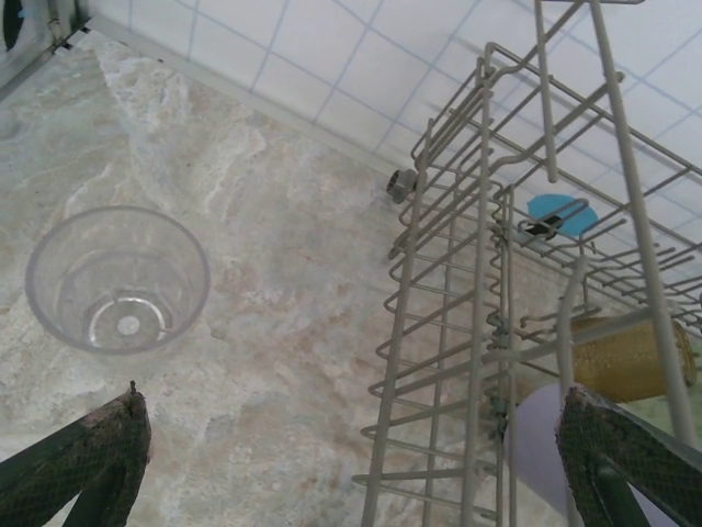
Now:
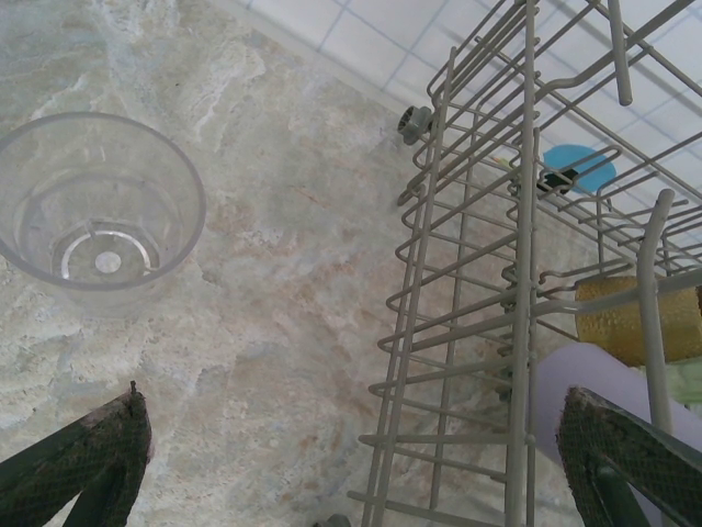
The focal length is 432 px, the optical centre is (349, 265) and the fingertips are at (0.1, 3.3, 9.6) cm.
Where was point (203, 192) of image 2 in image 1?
[207, 266]
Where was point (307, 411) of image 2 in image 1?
[307, 455]
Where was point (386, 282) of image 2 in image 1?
[379, 332]
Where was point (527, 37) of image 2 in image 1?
[483, 117]
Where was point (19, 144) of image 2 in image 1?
[57, 236]
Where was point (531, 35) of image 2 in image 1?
[486, 115]
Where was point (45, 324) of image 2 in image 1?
[75, 382]
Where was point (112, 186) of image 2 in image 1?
[132, 260]
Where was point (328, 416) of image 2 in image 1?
[326, 459]
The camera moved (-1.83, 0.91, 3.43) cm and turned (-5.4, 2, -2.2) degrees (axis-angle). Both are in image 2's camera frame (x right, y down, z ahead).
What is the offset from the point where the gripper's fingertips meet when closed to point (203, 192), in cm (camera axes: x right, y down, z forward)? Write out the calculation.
In image 1: (207, 266)
Lens distortion: small
Corrected for the turn = (207, 266) rotated by (5.4, -2, 2.2) degrees = (190, 219)
Disparity in y = 219 − 192 = 27 px
Pixels from centre = 219 − 265 = -46 px
Depth = (focal length × move down − pixels from centre × move ahead) / disparity = (432 × 0.91 − (-46) × 3.43) / 27 = (393.12 − (-157.78)) / 27 = 550.9 / 27 = 20.4 cm
Right of the camera = (x − centre x) × depth / focal length = (203 − 349) × 20.4 / 432 = -6.9 cm
Down from the camera = (y − centre y) × depth / focal length = (192 − 265) × 20.4 / 432 = -3.4 cm
From the fingertips = (right, down, depth) − fingertips = (-6.9, -3.4, 20.4) − (0.1, 3.3, 9.6) = (-7.0, -6.7, 10.8) cm
Between the fingers? no
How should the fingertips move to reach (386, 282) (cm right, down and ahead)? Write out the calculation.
In image 1: (379, 332)
Lens distortion: small
Corrected for the turn = (379, 332) rotated by (5.4, -2, 2.2) degrees = (362, 292)
Disparity in x = 362 − 386 = -24 px
Pixels from centre = 362 − 349 = 13 px
Depth = (focal length × move right − pixels from centre × move ahead) / disparity = (432 × (-1.83) − 13 × 3.43) / (-24) = (-790.56 − 44.59) / (-24) = -835.15 / (-24) = 34.8 cm
Right of the camera = (x − centre x) × depth / focal length = (386 − 349) × 34.8 / 432 = 3.0 cm
Down from the camera = (y − centre y) × depth / focal length = (282 − 265) × 34.8 / 432 = 1.4 cm
From the fingertips = (right, down, depth) − fingertips = (3.0, 1.4, 34.8) − (0.1, 3.3, 9.6) = (2.9, -1.9, 25.2) cm
Between the fingers? no
